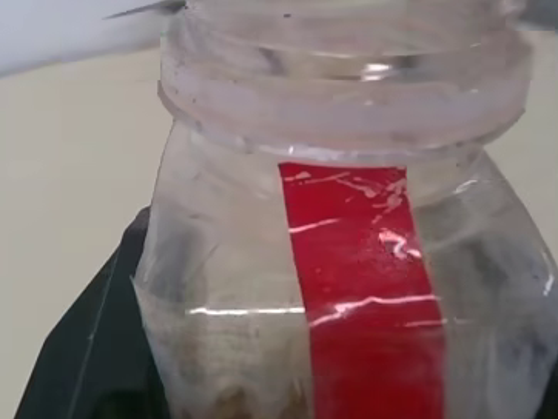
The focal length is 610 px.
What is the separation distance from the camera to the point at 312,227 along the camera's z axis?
2.61 inches

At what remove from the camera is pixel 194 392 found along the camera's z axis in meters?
0.063

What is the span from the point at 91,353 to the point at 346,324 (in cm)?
2.6

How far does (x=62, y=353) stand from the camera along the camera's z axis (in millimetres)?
65

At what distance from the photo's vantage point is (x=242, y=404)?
0.062 meters

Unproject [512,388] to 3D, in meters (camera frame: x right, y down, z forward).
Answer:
(0.024, 0.018, 0.064)

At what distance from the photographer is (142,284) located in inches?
2.68

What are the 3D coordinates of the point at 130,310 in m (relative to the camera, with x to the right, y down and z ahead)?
(-0.016, 0.011, 0.068)

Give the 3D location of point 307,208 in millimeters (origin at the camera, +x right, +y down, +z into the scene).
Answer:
(3, 0, 67)

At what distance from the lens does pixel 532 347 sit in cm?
6.4

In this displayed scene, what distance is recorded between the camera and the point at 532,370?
0.064m

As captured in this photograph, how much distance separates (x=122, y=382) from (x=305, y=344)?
0.018m

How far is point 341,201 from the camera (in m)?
0.067

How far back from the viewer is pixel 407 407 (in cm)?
6.2
